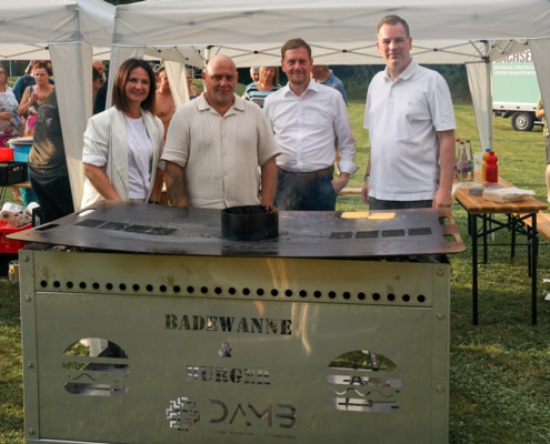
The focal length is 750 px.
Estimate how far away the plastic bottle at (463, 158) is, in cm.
616.0
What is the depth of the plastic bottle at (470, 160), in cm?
624.2
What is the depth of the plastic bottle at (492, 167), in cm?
581.2
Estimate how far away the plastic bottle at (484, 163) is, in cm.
596.1
